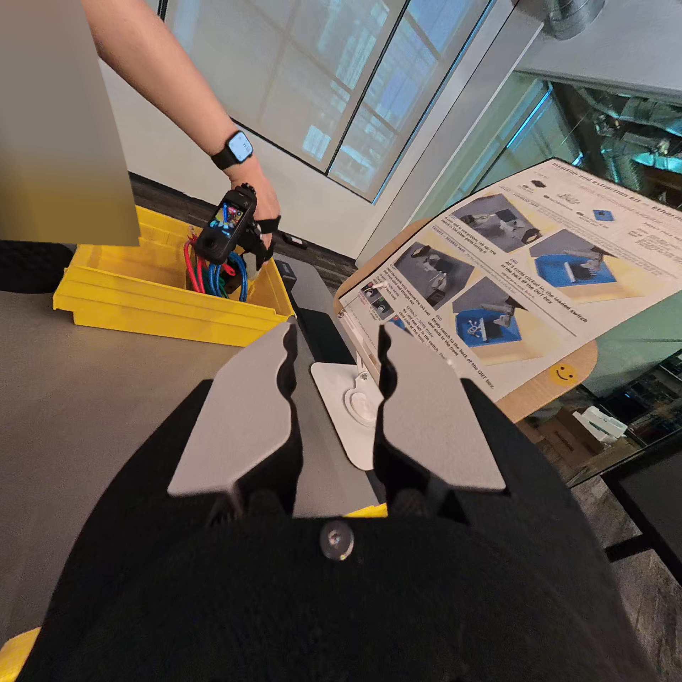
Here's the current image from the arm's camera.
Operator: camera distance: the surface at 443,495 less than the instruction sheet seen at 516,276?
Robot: yes
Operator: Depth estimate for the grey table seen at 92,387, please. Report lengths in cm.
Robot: 33 cm
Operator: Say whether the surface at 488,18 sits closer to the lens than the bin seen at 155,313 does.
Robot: no
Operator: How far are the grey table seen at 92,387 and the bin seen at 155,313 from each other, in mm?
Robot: 117 mm
